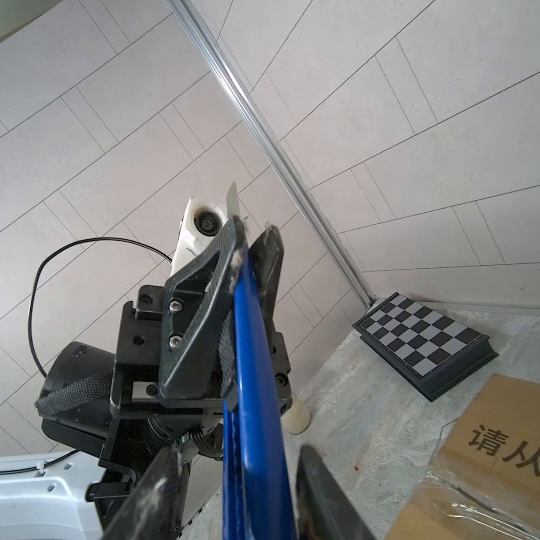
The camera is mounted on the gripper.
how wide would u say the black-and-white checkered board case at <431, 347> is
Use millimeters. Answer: ~133 mm
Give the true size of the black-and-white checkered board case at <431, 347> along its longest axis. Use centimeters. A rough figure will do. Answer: ~23 cm
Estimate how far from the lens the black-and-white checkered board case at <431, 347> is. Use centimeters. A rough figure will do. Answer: ~53 cm
